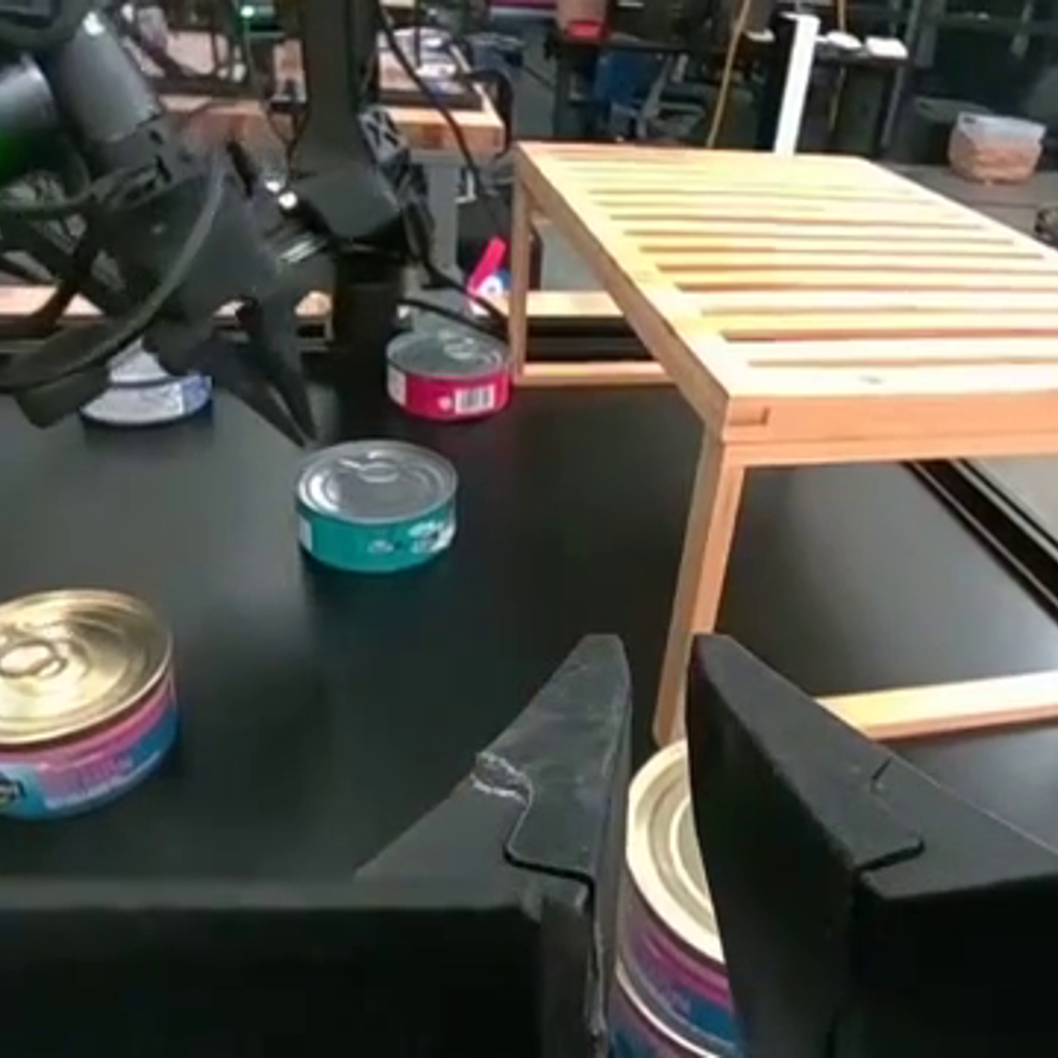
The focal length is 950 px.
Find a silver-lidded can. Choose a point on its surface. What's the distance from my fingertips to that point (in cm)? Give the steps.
Where the fingertips would meet: at (679, 682), depth: about 10.9 cm
Silver-lidded can: at (374, 495), depth: about 49.1 cm
Ahead = object depth - fingertip depth = 49.1 - 10.9 = 38.2 cm
Right of the fingertips: about -12.0 cm
Down from the fingertips: about -3.2 cm
Total distance = sqrt(ahead^2 + right^2 + down^2) = sqrt(38.2^2 + (-12.0)^2 + (-3.2)^2) = 40.2 cm
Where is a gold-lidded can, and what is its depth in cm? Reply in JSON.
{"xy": [42, 680], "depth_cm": 34.2}
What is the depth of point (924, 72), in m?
4.676
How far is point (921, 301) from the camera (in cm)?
39.9
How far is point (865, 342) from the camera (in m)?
0.351
